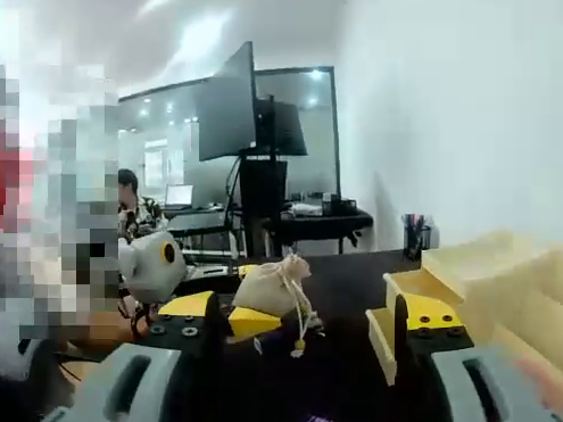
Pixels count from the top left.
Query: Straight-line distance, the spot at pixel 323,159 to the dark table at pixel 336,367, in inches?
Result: 100.6in
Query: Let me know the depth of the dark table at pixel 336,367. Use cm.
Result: 29.1cm
